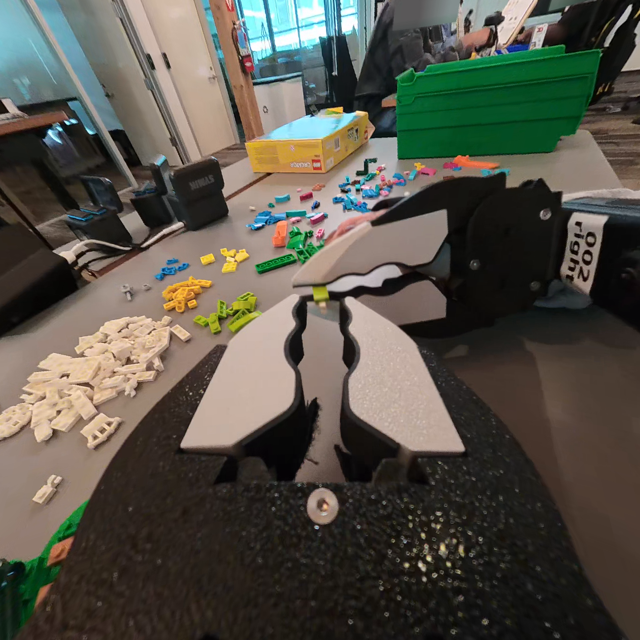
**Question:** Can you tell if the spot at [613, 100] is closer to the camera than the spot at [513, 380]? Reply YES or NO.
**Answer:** NO

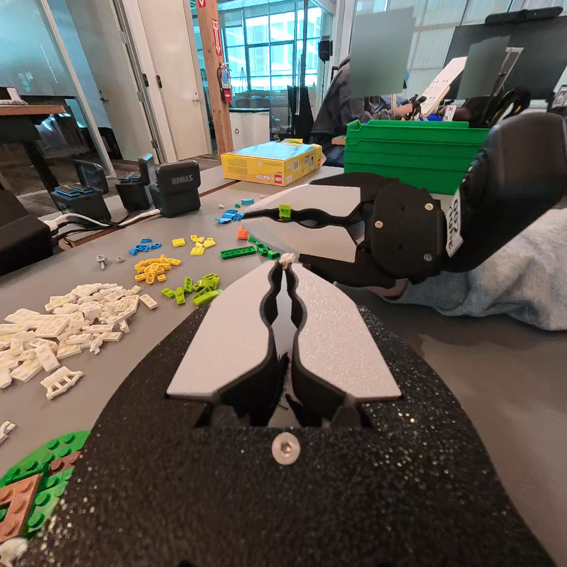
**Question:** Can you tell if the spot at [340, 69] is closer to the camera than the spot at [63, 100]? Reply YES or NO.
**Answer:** YES

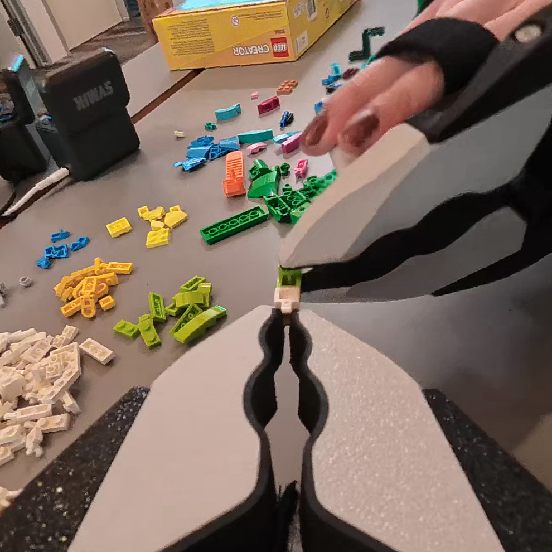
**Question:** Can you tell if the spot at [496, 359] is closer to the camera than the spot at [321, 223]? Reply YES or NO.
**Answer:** NO

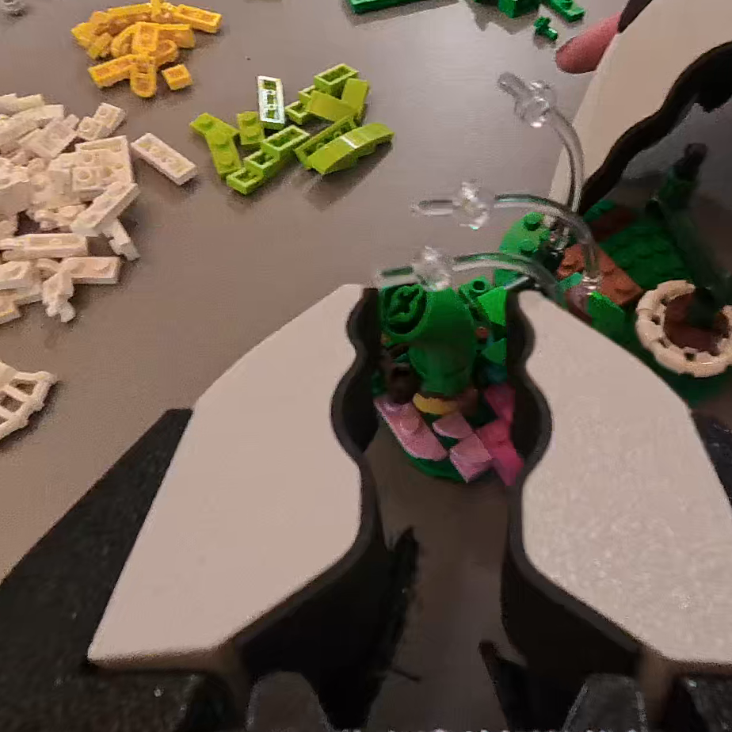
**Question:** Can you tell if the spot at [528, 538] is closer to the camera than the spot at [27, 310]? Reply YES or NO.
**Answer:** YES

